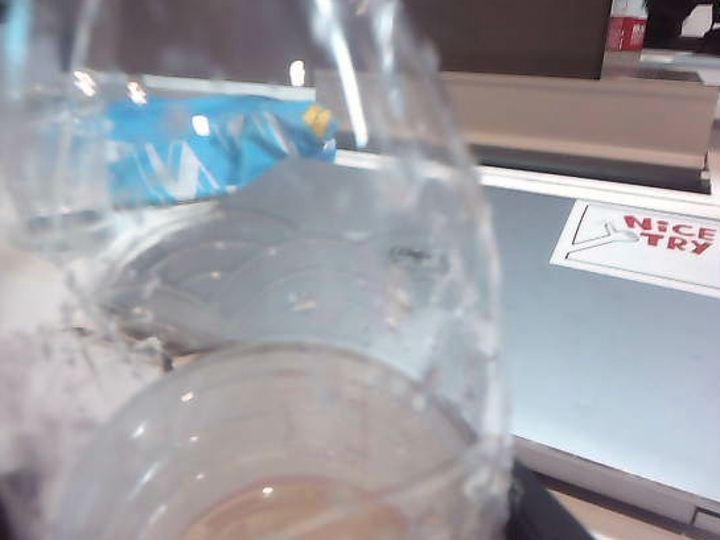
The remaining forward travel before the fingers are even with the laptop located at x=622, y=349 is six inches.
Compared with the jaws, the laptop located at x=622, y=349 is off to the right.
